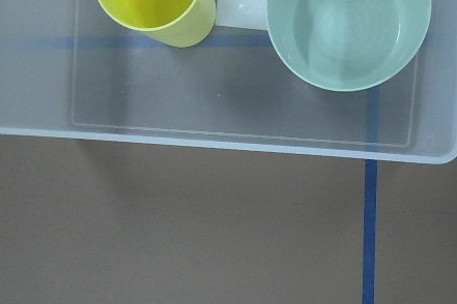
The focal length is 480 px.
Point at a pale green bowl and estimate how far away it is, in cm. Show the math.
Location: (350, 19)
Opposite edges: (268, 25), (428, 25)
Apparent size = 428 - 268 = 160 px
Real size: about 11.8 cm
Distance = focal length * real size / apparent size = 480 * 11.8 / 160 = 35.4 cm
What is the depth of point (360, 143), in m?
0.401
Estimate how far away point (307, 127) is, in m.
0.403
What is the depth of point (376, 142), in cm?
40.0
